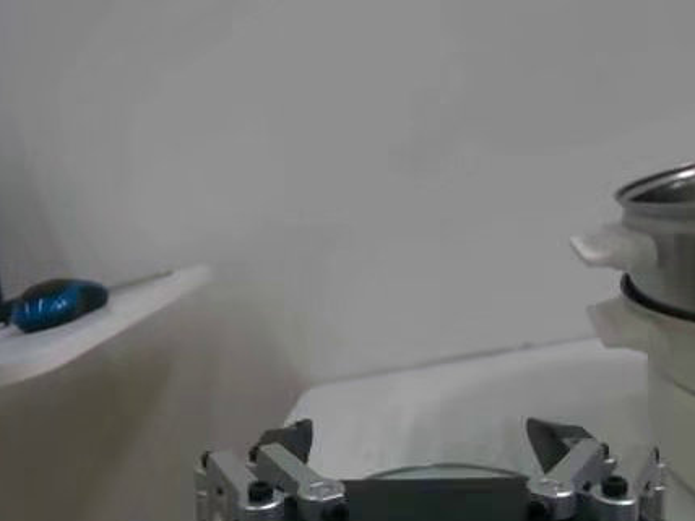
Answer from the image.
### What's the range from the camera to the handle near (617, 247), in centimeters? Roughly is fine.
Its depth is about 36 cm.

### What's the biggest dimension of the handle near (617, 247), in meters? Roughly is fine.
It measures roughly 0.06 m.

